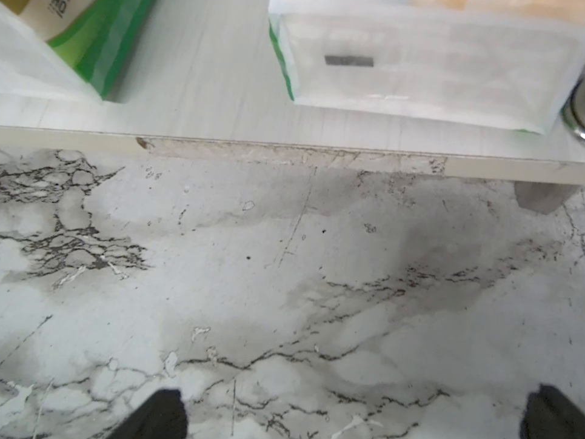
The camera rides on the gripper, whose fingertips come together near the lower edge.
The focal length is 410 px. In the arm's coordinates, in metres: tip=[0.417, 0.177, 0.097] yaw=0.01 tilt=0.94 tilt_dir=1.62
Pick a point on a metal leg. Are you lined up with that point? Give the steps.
Metal leg: at (541, 197)
Going straight down, the gripper lands at: (368, 413)
Offset right in the picture ~ 0.082 m
Offset up in the picture ~ 0.083 m
Picture right, in the arm's axes = (cos(yaw), sin(yaw)) = (cos(0.01), sin(0.01)) = (1.000, 0.010)
Picture up, in the arm's axes = (-sin(yaw), cos(yaw)) = (-0.010, 1.000)
Move = offset right * picture right + offset up * picture up = 0.082 * (1.000, 0.010) + 0.083 * (-0.010, 1.000) = (0.081, 0.084) m
New position = tip + move = (0.417, 0.177) + (0.081, 0.084) = (0.498, 0.261) m
Length of the move = sqrt(0.081**2 + 0.084**2) = 0.117 m
Lined up (within 0.02 m)? 0.117 >= 0.02, so no
